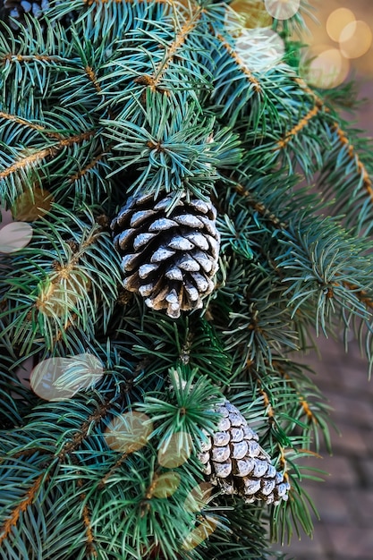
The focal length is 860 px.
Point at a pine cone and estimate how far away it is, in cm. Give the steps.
Pixel: (168, 250)
Opposite edges: (148, 194), (188, 309)
Span in the image = sqrt((188 - 148)^2 + (309 - 194)^2) = 122 px
Physical span ≈ 7.0 cm
Depth = focal length * physical span / span in the image = 860 * 7.0 / 122 = 49.3 cm
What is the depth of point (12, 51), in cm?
53.4
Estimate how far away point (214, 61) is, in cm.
57.1
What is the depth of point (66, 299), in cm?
49.2
